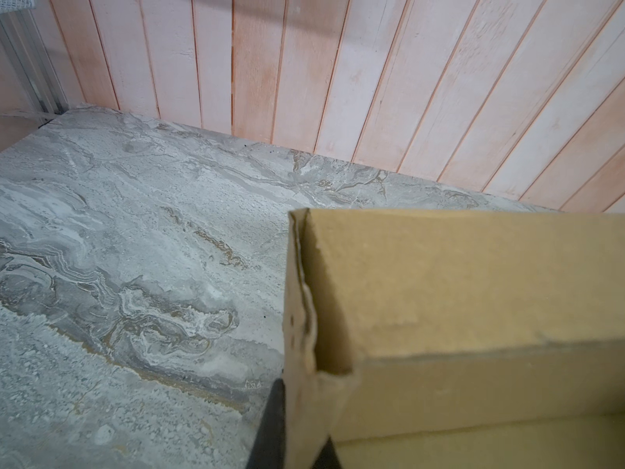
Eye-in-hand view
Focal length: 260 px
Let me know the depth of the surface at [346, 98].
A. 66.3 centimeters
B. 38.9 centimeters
B
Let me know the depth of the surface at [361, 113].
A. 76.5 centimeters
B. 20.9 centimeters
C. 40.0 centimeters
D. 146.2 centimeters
C
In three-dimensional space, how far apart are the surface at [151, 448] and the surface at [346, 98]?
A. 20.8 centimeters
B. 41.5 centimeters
B
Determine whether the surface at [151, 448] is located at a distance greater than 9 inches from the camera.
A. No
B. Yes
A
